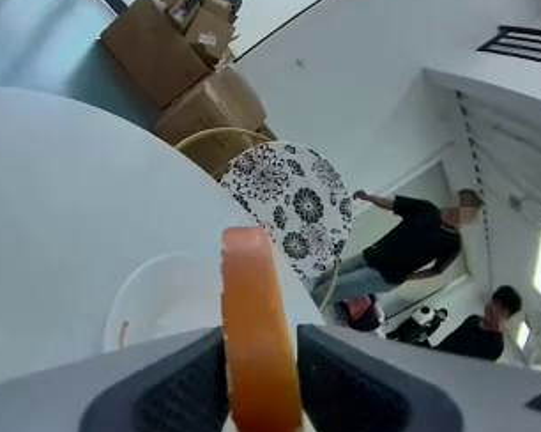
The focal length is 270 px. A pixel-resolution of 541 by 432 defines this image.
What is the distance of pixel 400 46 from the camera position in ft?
7.613

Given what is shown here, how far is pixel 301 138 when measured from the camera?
9.094 ft

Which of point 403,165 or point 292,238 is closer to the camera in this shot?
point 292,238

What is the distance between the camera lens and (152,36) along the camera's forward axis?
5.220ft

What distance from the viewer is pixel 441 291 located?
498.2 cm

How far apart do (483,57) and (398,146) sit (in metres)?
1.334

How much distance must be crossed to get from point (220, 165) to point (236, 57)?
143.4 cm

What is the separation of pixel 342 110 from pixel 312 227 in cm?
229.6

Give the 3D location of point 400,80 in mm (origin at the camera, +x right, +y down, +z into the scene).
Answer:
(1406, -1430, 2510)

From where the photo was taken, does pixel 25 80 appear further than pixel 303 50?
No

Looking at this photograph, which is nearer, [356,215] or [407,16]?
[407,16]

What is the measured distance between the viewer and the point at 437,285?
4.817 m

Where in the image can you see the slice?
[262,342]

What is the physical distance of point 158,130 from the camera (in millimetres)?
1604

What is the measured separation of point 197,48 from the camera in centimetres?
173.2

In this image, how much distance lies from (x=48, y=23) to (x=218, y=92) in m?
1.208

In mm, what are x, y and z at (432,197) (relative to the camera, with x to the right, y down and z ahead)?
(2306, -242, 3497)

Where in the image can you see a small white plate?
[156,300]

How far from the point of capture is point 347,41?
229.0 cm
